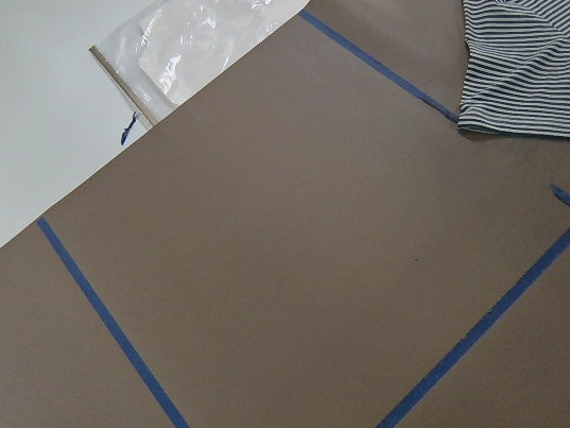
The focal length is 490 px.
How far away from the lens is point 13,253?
54.1cm

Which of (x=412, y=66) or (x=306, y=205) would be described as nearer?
(x=306, y=205)

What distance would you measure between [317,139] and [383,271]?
6.49 inches

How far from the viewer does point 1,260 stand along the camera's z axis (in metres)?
0.54

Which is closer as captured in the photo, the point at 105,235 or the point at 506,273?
the point at 506,273

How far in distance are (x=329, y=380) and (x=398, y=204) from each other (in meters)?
0.18

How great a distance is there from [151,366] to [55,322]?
11.7cm

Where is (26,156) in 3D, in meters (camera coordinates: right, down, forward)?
(-0.387, -0.086, 0.729)

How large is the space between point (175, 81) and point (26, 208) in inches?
11.18

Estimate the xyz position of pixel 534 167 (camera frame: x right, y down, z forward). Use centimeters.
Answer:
(24.7, -4.6, 49.3)

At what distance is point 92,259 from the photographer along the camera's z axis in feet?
1.72

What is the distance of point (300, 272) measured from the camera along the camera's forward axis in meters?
0.48

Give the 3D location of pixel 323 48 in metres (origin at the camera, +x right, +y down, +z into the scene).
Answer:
(0.046, -0.200, 0.595)

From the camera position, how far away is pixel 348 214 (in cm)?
50.2

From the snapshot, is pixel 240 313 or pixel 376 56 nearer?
pixel 240 313

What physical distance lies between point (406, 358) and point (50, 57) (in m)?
0.73

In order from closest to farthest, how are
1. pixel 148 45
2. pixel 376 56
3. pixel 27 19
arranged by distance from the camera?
pixel 376 56 < pixel 148 45 < pixel 27 19

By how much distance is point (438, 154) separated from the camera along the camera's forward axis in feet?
1.69

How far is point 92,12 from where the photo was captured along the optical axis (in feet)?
2.74

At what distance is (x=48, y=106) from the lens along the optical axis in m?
0.76

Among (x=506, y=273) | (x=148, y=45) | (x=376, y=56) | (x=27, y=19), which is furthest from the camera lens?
(x=27, y=19)

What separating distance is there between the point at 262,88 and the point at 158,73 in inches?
9.78

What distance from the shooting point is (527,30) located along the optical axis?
55.9cm
